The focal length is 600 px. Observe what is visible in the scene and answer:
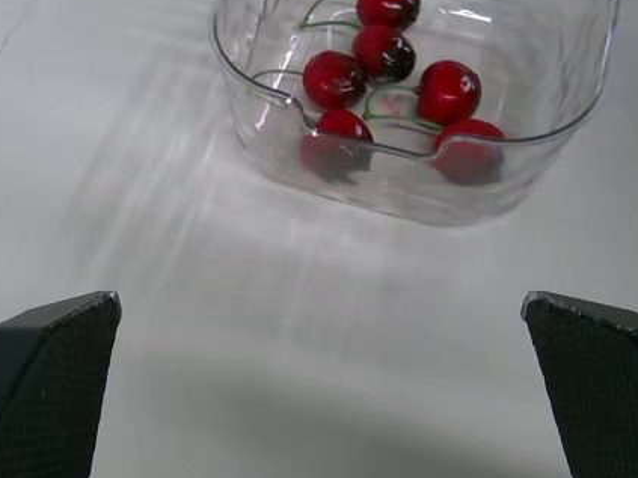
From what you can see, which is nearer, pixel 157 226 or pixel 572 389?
pixel 572 389

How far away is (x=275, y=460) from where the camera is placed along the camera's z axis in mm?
206

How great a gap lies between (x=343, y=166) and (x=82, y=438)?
0.671 feet

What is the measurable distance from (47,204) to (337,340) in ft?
0.477

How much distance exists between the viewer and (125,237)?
0.256 m

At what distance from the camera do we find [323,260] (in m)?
0.253

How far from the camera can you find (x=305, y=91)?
296mm

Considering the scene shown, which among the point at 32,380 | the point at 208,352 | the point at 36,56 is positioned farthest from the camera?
the point at 36,56

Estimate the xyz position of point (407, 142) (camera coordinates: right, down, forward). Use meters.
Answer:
(0.041, -0.045, 0.286)

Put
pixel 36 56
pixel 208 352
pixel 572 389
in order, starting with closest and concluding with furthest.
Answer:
pixel 572 389, pixel 208 352, pixel 36 56

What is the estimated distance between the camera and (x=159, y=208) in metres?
0.263

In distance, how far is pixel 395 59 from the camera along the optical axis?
0.972 feet

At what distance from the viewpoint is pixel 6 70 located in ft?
0.999

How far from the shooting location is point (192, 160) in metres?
0.276

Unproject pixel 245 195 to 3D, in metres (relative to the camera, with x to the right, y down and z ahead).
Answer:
(-0.033, -0.020, 0.268)

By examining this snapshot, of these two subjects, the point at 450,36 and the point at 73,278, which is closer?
the point at 73,278

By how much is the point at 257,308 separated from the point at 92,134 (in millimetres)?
123

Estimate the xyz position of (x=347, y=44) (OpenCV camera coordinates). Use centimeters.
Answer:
(1.5, -10.2, 31.9)

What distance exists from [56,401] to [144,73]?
10.28 inches

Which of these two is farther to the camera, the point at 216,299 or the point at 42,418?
the point at 216,299

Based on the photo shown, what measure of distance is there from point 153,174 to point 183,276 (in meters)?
0.056

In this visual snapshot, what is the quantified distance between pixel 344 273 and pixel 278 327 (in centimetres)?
3.7

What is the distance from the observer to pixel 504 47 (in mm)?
319
